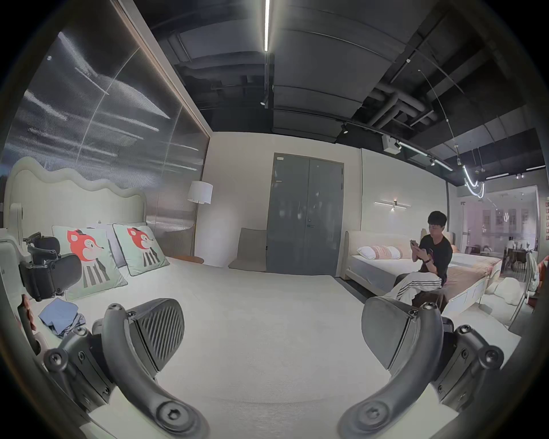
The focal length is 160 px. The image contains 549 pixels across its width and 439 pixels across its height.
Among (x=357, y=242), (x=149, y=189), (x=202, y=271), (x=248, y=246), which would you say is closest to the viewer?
(x=202, y=271)

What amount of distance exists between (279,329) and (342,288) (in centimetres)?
69.6

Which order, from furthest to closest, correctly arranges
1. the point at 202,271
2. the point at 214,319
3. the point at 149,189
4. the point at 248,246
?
the point at 248,246 → the point at 149,189 → the point at 202,271 → the point at 214,319

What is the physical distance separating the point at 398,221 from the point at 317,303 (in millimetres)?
3471

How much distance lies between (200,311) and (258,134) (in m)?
3.25

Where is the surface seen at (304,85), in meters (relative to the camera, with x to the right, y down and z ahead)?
(0.404, -1.795, 1.657)

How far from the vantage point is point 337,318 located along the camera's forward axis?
67.1 centimetres

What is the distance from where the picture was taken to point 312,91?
5.715 ft

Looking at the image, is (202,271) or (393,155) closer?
(202,271)

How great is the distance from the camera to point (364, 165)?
3.07 metres

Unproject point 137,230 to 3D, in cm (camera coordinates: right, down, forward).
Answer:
(-106.5, 7.6, 96.6)

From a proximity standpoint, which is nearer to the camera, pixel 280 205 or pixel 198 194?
pixel 198 194

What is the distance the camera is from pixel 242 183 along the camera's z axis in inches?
117.37

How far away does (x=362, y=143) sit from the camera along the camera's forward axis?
10.260ft

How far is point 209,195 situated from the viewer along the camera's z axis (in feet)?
7.52

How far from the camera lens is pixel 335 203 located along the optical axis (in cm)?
305.8

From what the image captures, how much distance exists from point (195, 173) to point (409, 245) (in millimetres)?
4582

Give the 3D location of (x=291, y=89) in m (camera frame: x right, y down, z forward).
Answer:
(0.237, -1.814, 1.769)

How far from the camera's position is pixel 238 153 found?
9.839ft

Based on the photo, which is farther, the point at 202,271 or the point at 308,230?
the point at 308,230

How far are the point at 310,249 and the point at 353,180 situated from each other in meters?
1.70

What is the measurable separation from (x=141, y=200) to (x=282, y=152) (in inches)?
101.29

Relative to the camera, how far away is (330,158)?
10.089ft
